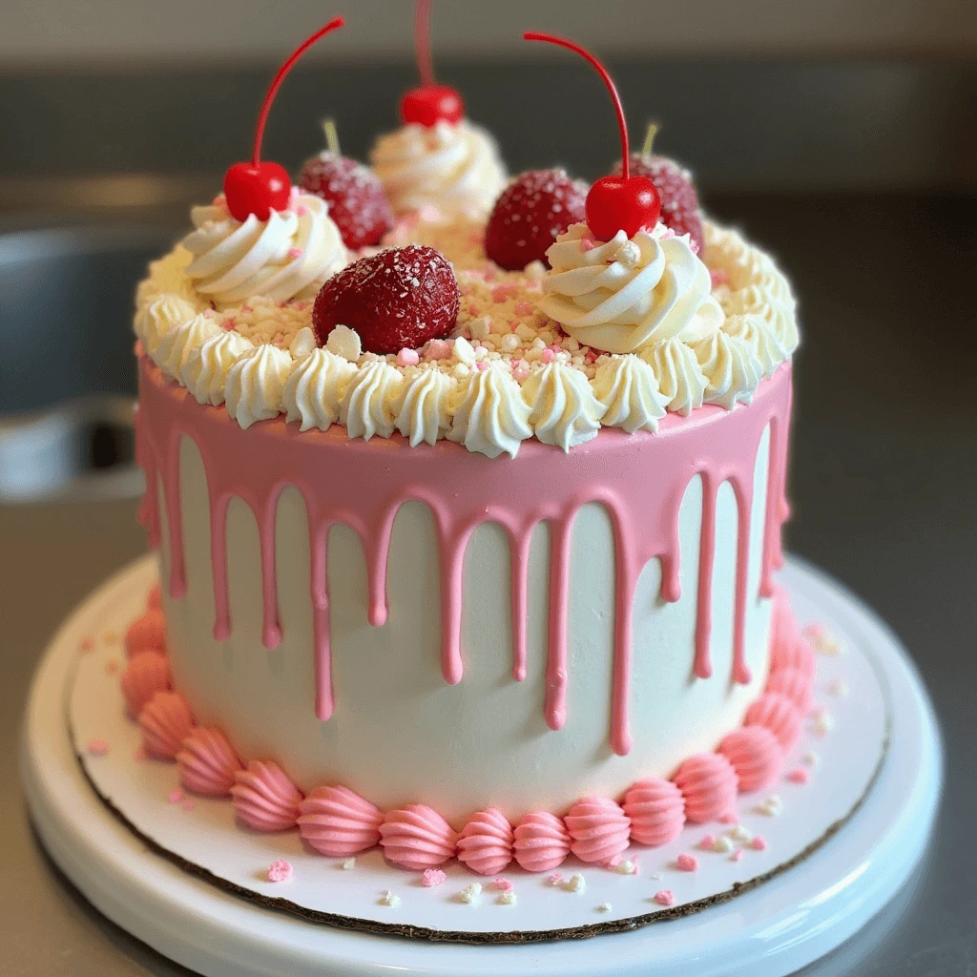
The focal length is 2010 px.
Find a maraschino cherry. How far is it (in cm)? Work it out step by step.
Position in the image: (614, 191)
Endpoints: (571, 42), (633, 236)
Apparent span = sqrt((633 - 571)^2 + (236 - 42)^2) = 204 px
Real span: about 5.0 cm
Depth = focal length * real span / apparent span = 2010 * 5.0 / 204 = 49.3 cm
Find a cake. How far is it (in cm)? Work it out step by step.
Position in the image: (468, 503)
Endpoints: (415, 98), (527, 866)
Apparent span = sqrt((527 - 415)^2 + (866 - 98)^2) = 776 px
Real span: about 19.4 cm
Depth = focal length * real span / apparent span = 2010 * 19.4 / 776 = 50.2 cm
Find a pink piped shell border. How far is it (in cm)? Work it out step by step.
Position in the image: (586, 817)
Endpoints: (186, 787), (791, 743)
Apparent span = sqrt((791 - 186)^2 + (787 - 743)^2) = 607 px
Real span: about 15.5 cm
Depth = focal length * real span / apparent span = 2010 * 15.5 / 607 = 51.3 cm
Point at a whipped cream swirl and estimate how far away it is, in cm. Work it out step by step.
Position in the image: (628, 290)
Endpoints: (544, 279), (718, 303)
Apparent span = sqrt((718 - 544)^2 + (303 - 279)^2) = 176 px
Real span: about 4.3 cm
Depth = focal length * real span / apparent span = 2010 * 4.3 / 176 = 49.1 cm
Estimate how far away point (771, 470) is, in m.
0.524
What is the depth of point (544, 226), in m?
0.545
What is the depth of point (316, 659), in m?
0.501
